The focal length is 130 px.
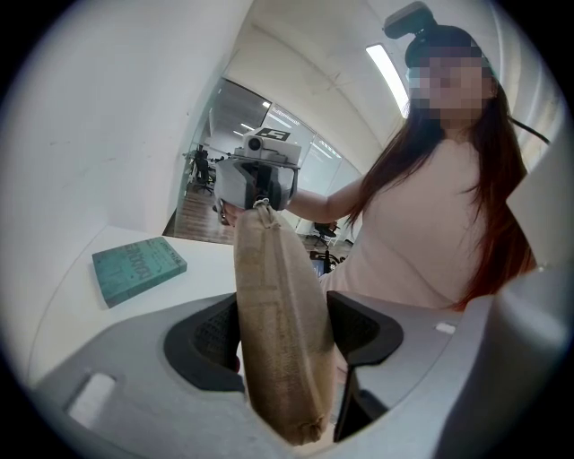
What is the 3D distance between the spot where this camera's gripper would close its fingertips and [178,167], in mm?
1896

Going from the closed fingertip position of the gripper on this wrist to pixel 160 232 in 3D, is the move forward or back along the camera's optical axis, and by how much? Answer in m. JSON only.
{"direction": "forward", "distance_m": 1.079}

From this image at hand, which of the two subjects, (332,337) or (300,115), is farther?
(300,115)

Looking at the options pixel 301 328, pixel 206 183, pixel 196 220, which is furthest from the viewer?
pixel 206 183

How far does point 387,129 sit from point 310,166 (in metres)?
2.371

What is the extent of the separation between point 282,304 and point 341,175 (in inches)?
166.48

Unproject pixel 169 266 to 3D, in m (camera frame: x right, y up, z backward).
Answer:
(-0.336, -0.118, -0.312)

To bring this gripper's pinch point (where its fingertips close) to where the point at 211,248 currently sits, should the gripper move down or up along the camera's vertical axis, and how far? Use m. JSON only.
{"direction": "down", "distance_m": 0.043}

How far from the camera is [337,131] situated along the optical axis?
277.8 centimetres

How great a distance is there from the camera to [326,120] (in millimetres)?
2539

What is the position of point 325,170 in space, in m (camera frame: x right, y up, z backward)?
(1.053, 1.500, -3.449)

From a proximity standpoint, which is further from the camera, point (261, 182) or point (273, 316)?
point (261, 182)

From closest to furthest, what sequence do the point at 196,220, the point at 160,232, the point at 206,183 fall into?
the point at 160,232
the point at 196,220
the point at 206,183

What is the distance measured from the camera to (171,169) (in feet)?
3.626

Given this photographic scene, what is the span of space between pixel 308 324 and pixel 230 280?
17.46 inches

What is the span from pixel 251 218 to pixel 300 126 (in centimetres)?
328.3

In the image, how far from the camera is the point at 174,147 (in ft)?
3.117

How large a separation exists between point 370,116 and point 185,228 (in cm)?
455.5

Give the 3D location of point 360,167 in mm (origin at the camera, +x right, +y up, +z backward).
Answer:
(2239, 1767, -3579)

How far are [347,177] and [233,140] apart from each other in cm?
328.6

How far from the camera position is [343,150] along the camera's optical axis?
3170 mm

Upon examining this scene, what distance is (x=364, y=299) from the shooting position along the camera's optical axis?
0.210 ft

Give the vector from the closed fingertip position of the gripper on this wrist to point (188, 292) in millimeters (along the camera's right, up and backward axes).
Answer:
(-283, -136, -203)

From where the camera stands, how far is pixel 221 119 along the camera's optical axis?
2275 mm

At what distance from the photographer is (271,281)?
7.0cm

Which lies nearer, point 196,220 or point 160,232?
point 160,232

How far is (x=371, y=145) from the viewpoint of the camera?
323.2cm
